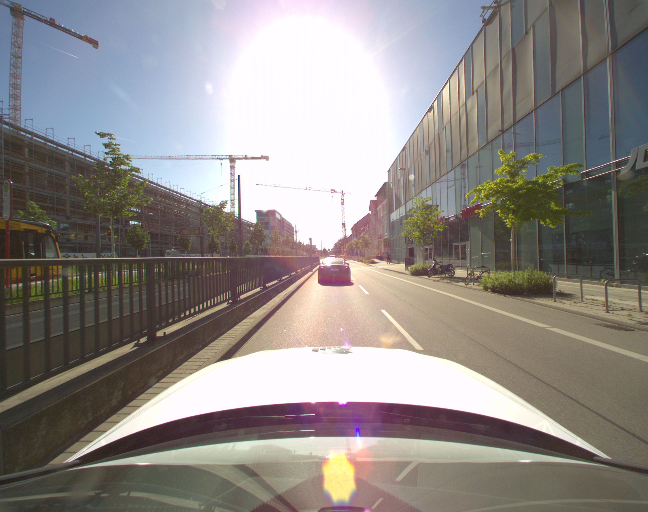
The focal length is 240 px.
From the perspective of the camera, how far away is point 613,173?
9570 millimetres

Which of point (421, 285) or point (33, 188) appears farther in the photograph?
point (33, 188)

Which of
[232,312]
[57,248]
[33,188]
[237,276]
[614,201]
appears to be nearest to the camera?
[232,312]

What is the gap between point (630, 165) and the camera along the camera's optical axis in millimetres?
8905

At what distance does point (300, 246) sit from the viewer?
69.6 metres

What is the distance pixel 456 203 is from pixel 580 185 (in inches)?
432

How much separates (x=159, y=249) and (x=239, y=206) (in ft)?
162

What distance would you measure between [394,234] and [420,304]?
37.1 m

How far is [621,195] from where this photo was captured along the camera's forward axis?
37.0 feet

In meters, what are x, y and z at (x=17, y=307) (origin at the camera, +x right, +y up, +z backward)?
(-2.13, -0.36, -1.66)

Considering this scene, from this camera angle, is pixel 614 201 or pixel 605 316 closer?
pixel 605 316

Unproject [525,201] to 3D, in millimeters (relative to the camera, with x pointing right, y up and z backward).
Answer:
(7222, 1916, -8896)

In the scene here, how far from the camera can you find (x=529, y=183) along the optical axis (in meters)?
9.03

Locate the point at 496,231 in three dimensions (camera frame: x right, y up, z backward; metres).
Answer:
(11.50, 1.58, -16.59)

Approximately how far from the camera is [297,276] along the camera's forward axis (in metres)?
13.9

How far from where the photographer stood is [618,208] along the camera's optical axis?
947 cm

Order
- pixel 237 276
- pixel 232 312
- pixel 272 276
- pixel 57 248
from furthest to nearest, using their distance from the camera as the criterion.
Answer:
pixel 57 248, pixel 272 276, pixel 237 276, pixel 232 312

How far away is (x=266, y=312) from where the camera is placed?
5888 mm

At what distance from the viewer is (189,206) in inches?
3025

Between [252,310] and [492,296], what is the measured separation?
8511mm

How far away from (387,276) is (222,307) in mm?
15168

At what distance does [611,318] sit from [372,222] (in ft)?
201

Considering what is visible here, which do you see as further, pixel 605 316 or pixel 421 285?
pixel 421 285
